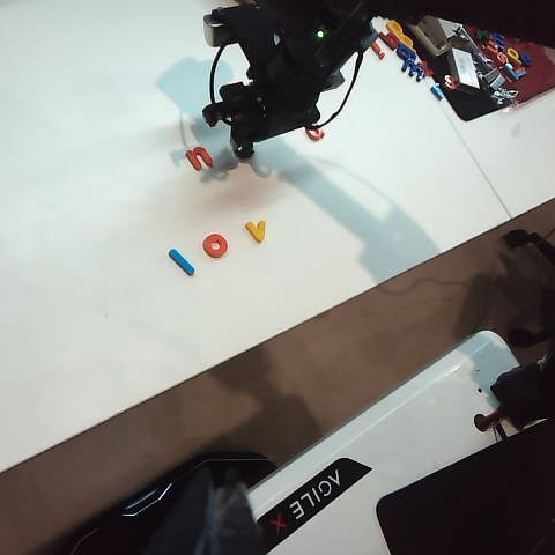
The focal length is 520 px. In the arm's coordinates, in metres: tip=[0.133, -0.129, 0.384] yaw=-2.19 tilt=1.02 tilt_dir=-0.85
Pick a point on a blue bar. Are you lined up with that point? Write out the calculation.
Blue bar: at (184, 265)
Spot straight below the gripper: (84, 530)
Offset right in the picture ≈ 0.051 m
Offset up in the picture ≈ 0.235 m
Picture right, in the arm's axes = (cos(yaw), sin(yaw)) = (cos(-2.19), sin(-2.19)) = (-0.580, -0.814)
Picture up, in the arm's axes = (-sin(yaw), cos(yaw)) = (0.814, -0.580)
Move = offset right × picture right + offset up × picture up = 0.051 × (-0.580, -0.814) + 0.235 × (0.814, -0.580) = (0.162, -0.178) m
Target = tip + move = (0.133, -0.129) + (0.162, -0.178) = (0.295, -0.307) m
Distance to move = √(0.162² + (-0.178)²) = 0.241 m
Lined up (within 0.02 m)? 0.241 ≥ 0.02, so no
